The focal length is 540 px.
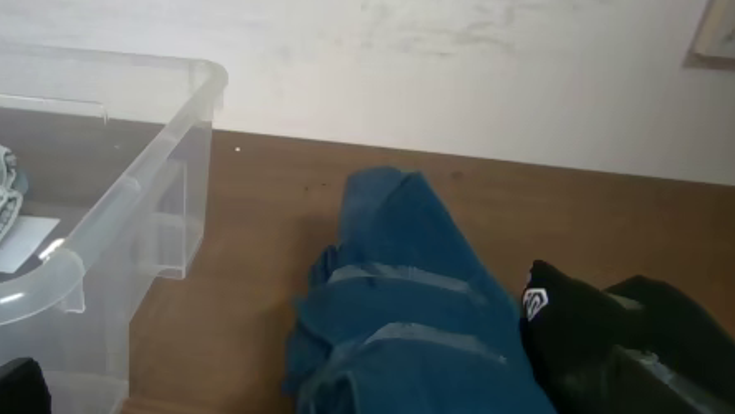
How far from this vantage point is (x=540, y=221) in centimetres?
53.5

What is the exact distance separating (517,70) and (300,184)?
26.5 cm

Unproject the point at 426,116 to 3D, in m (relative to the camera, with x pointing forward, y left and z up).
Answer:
(0.618, -0.065, 0.103)

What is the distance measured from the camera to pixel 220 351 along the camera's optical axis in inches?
13.04

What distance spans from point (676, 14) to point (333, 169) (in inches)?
14.76

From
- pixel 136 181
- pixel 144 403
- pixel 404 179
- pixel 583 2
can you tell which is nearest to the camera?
pixel 136 181

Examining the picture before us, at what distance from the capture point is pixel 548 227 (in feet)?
1.731

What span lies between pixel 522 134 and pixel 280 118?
276 mm

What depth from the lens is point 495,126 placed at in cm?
62.4

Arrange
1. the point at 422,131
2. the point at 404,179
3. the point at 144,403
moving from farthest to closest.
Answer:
1. the point at 422,131
2. the point at 404,179
3. the point at 144,403

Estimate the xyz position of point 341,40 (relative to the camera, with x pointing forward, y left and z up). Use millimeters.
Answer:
(576, 29, 180)

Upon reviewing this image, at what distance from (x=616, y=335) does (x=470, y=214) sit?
0.757 ft

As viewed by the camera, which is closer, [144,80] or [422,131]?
[144,80]

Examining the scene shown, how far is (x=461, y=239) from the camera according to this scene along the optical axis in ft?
1.175

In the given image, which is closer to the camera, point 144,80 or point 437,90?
point 144,80

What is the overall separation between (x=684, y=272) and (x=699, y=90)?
8.93 inches

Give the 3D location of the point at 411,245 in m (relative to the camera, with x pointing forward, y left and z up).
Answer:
(0.336, -0.026, -0.024)

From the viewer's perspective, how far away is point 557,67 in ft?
1.940

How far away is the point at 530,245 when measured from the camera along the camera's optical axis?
493mm

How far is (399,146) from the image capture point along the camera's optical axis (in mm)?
637

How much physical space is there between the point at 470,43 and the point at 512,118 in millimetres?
99

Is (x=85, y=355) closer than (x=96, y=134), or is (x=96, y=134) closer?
(x=85, y=355)

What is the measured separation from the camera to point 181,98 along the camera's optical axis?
15.37 inches
